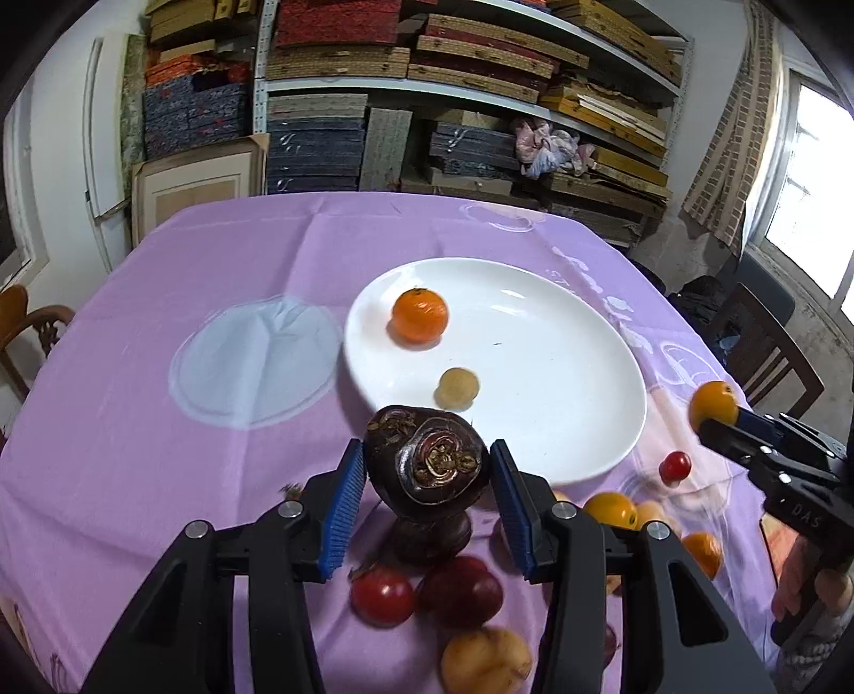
(1) So between the tomato at 380,596 and the large orange mandarin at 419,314, which one is the smaller item in reality?
Solution: the tomato
(2) For moving the tomato at 380,596 to the white plate at 561,384, state the direction in the image: up or down.
Solution: up
(3) To get the tomato at 380,596 over to the white plate at 561,384, would it have to go right or left in the image?
Solution: right
(4) When the white plate at 561,384 is moved over to the tomato at 380,596, does it end up farther from the camera or closer to it?
Solution: closer
(5) The white plate at 561,384: which way does the large orange mandarin have to move to get there, right or left?
Solution: right
(6) For reaching the tomato at 380,596, does the large orange mandarin go up or down in the picture?
Solution: down
(7) Would getting the large orange mandarin to the tomato at 380,596 involve moving it closer to the camera or farther from the camera?
Solution: closer
